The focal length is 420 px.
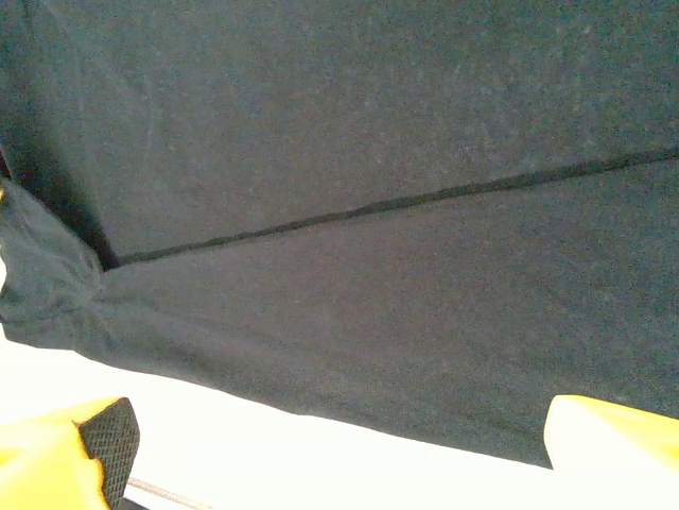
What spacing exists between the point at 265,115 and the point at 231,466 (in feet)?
0.880

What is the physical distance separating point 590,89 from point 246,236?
0.191m

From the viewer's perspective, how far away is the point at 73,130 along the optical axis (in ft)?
1.125

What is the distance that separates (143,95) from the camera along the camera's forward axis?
28.2 centimetres

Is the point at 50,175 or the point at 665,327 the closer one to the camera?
the point at 665,327

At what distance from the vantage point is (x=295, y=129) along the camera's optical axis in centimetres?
22.0

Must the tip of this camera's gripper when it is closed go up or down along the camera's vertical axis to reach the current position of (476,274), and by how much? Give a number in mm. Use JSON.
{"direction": "up", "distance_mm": 29}

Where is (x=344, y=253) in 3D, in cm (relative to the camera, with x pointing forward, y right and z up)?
(22.1, 0.2, 0.3)

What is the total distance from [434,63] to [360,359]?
152mm

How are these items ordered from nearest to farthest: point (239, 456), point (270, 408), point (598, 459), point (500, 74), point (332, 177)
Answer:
1. point (598, 459)
2. point (500, 74)
3. point (332, 177)
4. point (270, 408)
5. point (239, 456)

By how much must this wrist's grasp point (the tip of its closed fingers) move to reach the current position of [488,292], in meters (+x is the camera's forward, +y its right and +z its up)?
(0.091, 0.065, 0.021)

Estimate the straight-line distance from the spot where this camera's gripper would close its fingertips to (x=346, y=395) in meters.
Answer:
0.158

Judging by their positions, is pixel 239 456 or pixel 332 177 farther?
pixel 239 456

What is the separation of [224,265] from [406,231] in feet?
0.442

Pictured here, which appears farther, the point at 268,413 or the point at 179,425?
the point at 179,425

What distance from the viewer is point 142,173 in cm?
30.4

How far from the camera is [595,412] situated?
7.9 cm

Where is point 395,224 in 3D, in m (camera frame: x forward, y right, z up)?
(0.201, 0.027, 0.017)

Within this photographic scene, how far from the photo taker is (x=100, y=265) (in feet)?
1.211

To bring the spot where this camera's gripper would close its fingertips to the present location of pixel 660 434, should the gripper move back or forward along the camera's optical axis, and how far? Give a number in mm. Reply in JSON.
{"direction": "back", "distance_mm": 22}

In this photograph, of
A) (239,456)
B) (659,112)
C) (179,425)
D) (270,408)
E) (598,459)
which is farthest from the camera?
(179,425)

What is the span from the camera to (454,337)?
7.80 inches

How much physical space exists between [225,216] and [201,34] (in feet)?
0.350

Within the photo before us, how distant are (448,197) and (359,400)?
12.7 cm

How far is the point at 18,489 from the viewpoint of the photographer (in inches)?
2.43

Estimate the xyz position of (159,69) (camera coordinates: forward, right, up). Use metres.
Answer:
(0.268, -0.116, 0.123)

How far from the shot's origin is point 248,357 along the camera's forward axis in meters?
0.285
